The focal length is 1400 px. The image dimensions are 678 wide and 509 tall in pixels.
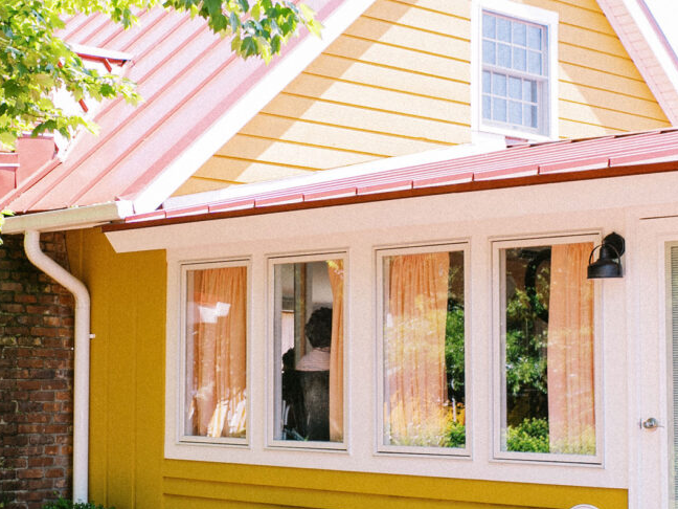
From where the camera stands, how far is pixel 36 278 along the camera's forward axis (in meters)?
11.1

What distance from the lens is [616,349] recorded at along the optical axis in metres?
8.11

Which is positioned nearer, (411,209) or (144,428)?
(411,209)

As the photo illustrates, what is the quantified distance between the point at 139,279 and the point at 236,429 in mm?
1455

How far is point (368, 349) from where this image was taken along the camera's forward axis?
30.7 feet

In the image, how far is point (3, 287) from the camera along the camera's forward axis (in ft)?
35.5

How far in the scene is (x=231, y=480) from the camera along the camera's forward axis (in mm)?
10032

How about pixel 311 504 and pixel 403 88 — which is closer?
pixel 311 504

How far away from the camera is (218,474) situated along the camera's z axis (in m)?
10.1

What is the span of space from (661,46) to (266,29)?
8.88m

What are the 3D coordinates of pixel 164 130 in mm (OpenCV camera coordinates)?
(-1359, -966, 10833)

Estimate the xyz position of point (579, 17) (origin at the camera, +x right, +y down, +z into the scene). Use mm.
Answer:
(2473, -2447, 14599)

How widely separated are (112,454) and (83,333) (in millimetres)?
992

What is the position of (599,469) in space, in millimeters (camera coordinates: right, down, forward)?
(1483, 1230, 8071)

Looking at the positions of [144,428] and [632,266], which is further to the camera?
[144,428]

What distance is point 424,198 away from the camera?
27.9 ft

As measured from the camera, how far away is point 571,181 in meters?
7.71

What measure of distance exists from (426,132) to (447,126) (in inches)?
12.0

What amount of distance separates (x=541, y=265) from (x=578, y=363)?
653 mm

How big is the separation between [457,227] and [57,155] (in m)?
4.04

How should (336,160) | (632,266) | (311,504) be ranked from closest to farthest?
1. (632,266)
2. (311,504)
3. (336,160)

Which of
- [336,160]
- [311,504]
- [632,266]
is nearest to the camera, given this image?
[632,266]

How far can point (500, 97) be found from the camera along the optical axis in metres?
13.8
